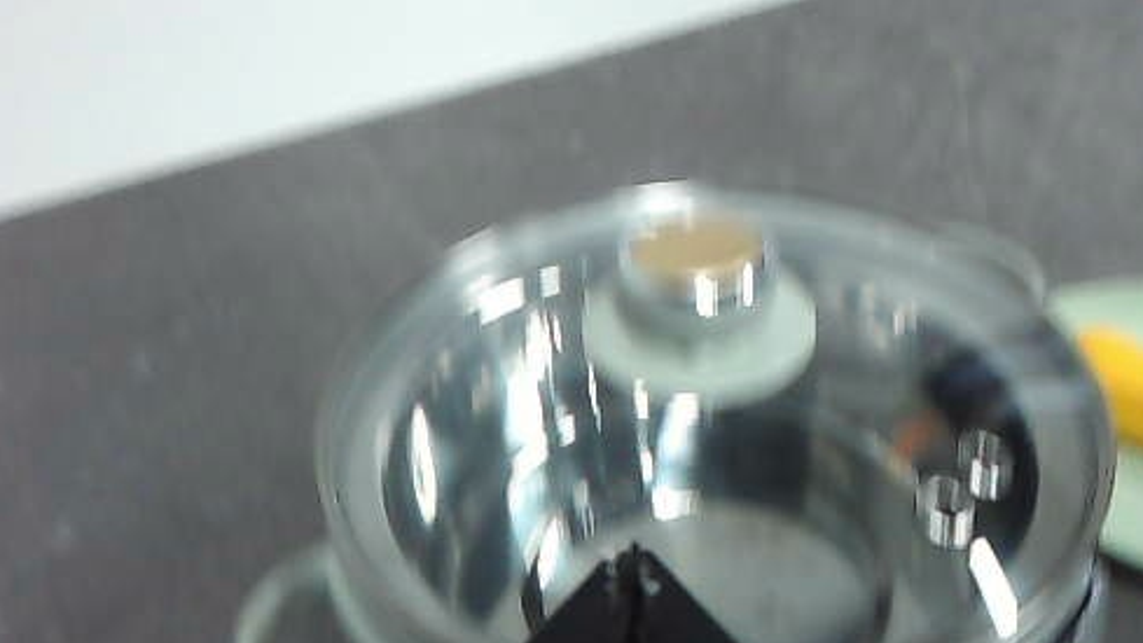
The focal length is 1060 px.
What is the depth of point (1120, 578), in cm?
43.4
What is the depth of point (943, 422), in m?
0.361
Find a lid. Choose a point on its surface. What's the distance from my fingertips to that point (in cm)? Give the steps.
Where the fingertips would meet: pixel (629, 587), depth ~ 13.3 cm
Lid: pixel (931, 536), depth ~ 35.0 cm
Forward = object depth - fingertip depth = 35.0 - 13.3 = 21.7 cm
Right of the fingertips ~ 9.9 cm
Down from the fingertips ~ 2.7 cm
Total distance = sqrt(forward**2 + right**2 + down**2) = sqrt(21.7**2 + 9.9**2 + 2.7**2) = 24.0 cm
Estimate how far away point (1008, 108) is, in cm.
73.1
